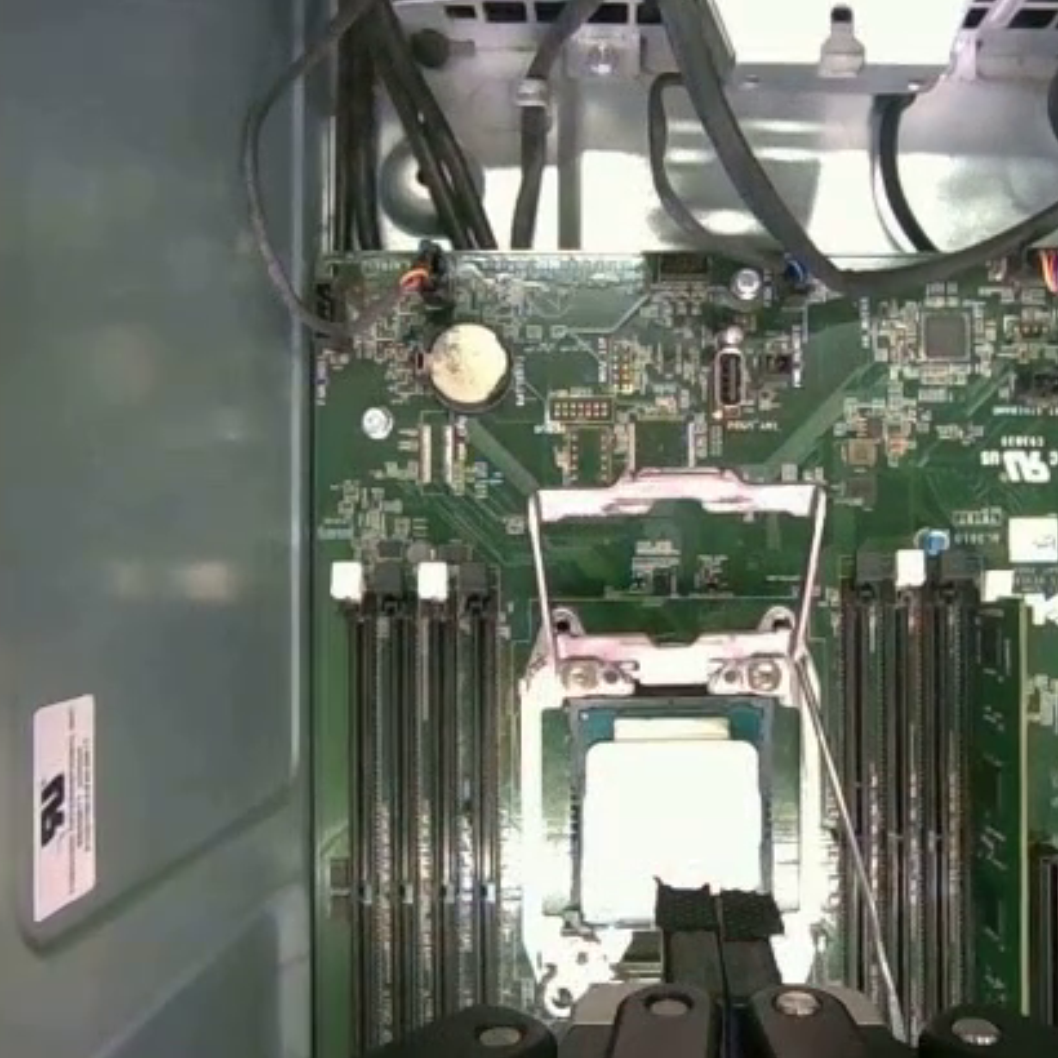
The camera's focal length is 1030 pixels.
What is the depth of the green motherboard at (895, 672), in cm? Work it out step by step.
Physical size: about 17.9 cm
Edge pixels: (883, 992), (909, 301)
Apparent size = sqrt((909 - 883)^2 + (992 - 301)^2) = 691 px
Distance = focal length * physical size / apparent size = 1030 * 17.9 / 691 = 26.7 cm
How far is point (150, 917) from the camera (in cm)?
17.7
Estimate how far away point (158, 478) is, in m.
0.181
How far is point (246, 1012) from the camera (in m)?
0.225
